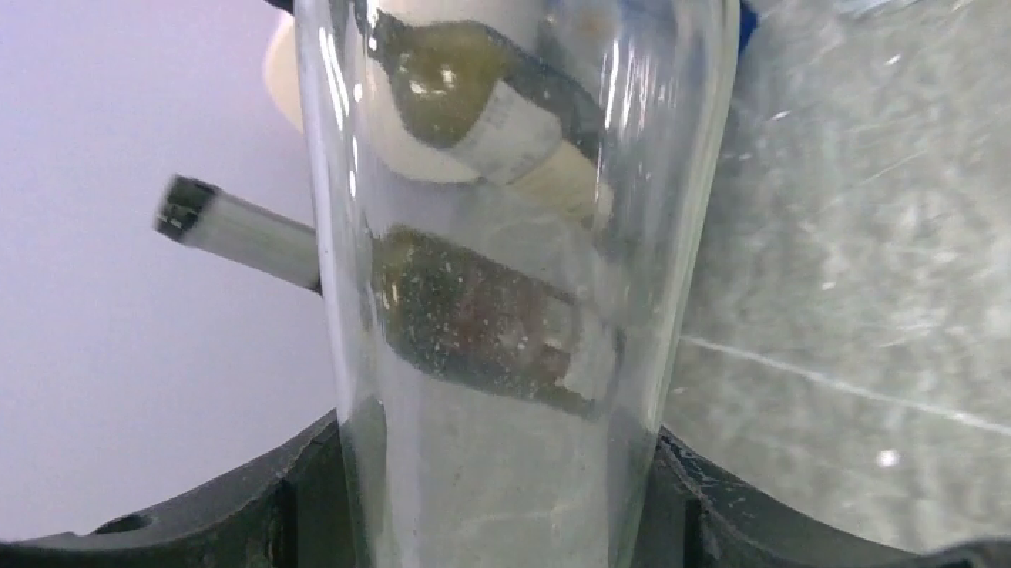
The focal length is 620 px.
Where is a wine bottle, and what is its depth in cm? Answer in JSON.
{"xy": [207, 219], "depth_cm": 25.9}
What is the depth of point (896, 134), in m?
0.328
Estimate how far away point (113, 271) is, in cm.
52.3
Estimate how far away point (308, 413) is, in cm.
60.4
